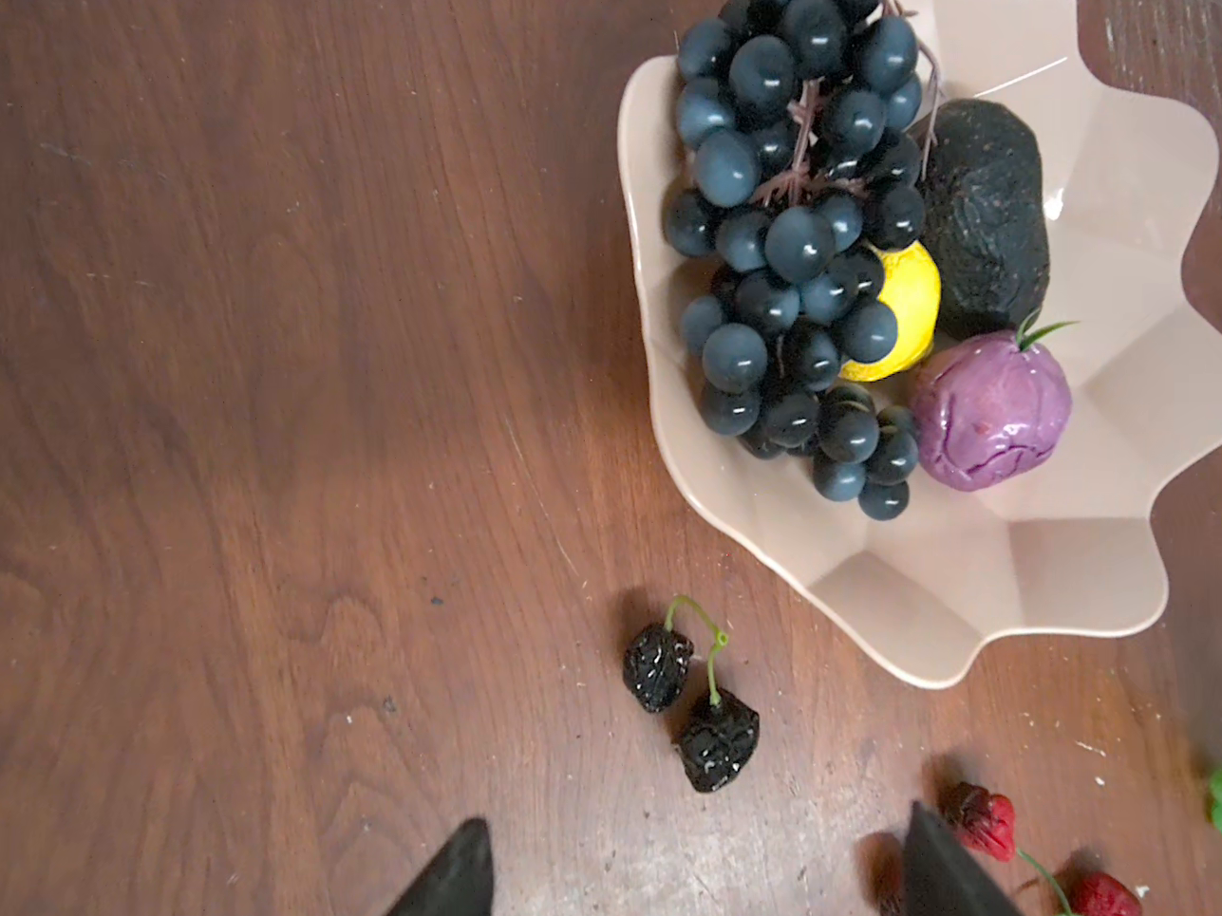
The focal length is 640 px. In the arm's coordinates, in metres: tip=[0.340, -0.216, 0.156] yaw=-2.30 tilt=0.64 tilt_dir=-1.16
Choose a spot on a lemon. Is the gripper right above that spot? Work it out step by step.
Lemon: at (911, 273)
Going straight down, the gripper lands at: (576, 675)
Gap right in the image ≈ 0.102 m
Gap up in the image ≈ 0.129 m
Image right, in the arm's axes = (cos(yaw), sin(yaw)) = (cos(-2.30), sin(-2.30)) = (-0.666, -0.746)
Image up, in the arm's axes = (-sin(yaw), cos(yaw)) = (0.746, -0.666)
Move = gap right × image right + gap up × image up = 0.102 × (-0.666, -0.746) + 0.129 × (0.746, -0.666) = (0.028, -0.162) m
Target = tip + move = (0.340, -0.216) + (0.028, -0.162) = (0.368, -0.378) m
Distance to move = √(0.028² + (-0.162)²) = 0.164 m
Lined up (within 0.02 m)? 0.164 ≥ 0.02, so no
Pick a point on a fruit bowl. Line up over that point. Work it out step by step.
Fruit bowl: at (1024, 558)
Going straight down, the gripper lands at: (576, 675)
Gap right in the image ≈ 0.163 m
Gap up in the image ≈ 0.038 m
Image right, in the arm's axes = (cos(yaw), sin(yaw)) = (cos(-2.30), sin(-2.30)) = (-0.666, -0.746)
Image up, in the arm's axes = (-sin(yaw), cos(yaw)) = (0.746, -0.666)
Move = gap right × image right + gap up × image up = 0.163 × (-0.666, -0.746) + 0.038 × (0.746, -0.666) = (-0.080, -0.147) m
Target = tip + move = (0.340, -0.216) + (-0.080, -0.147) = (0.260, -0.363) m
Distance to move = √((-0.080)² + (-0.147)²) = 0.167 m
Lined up before the move (within 0.02 m)? 0.167 ≥ 0.02, so no
